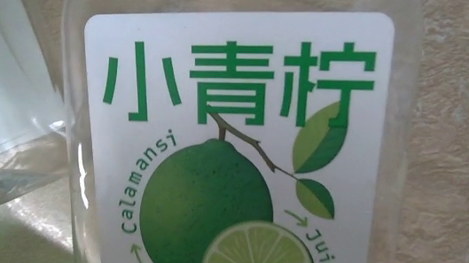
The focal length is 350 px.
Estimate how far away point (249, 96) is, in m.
0.060
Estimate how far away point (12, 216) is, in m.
0.114
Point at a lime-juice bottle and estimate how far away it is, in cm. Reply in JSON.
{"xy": [241, 195], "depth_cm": 6.5}
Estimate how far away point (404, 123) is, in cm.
9.9
